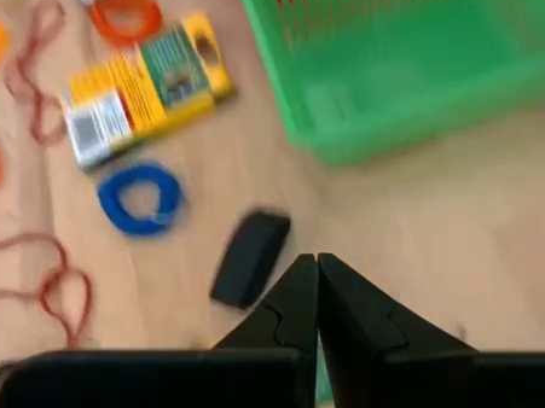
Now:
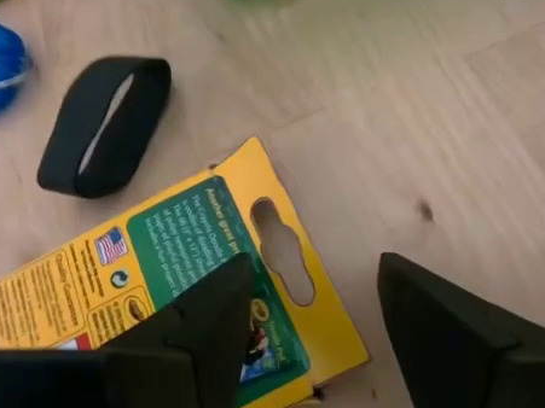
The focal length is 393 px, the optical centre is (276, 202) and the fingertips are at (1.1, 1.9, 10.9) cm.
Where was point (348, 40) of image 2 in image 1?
[413, 206]
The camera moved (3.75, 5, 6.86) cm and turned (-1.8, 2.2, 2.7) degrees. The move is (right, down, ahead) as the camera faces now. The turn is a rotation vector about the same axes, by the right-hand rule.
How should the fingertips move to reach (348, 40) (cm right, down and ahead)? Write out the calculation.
In image 1: (413, 206)
Lens distortion: small
Corrected for the turn = (413, 206) rotated by (1.8, -2.2, -2.7) degrees = (396, 188)
Disparity in y = 188 − 40 = 148 px
Pixels from centre = 188 − 202 = -14 px
Depth = (focal length × move down − pixels from centre × move ahead) ÷ disparity = (393 × 5 − (-14) × 6.86) ÷ 148 = (1965 − (-96.04)) ÷ 148 = 2061.04 ÷ 148 = 13.9 cm
Right of the camera = (x − centre x) × depth ÷ focal length = (348 − 276) × 13.9 ÷ 393 = 2.5 cm
Down from the camera = (y − centre y) × depth ÷ focal length = (40 − 202) × 13.9 ÷ 393 = -5.7 cm
From the fingertips = (right, down, depth) − fingertips = (2.5, -5.7, 13.9) − (1.1, 1.9, 10.9) = (1.4, -7.6, 3.0) cm
Between the fingers? no
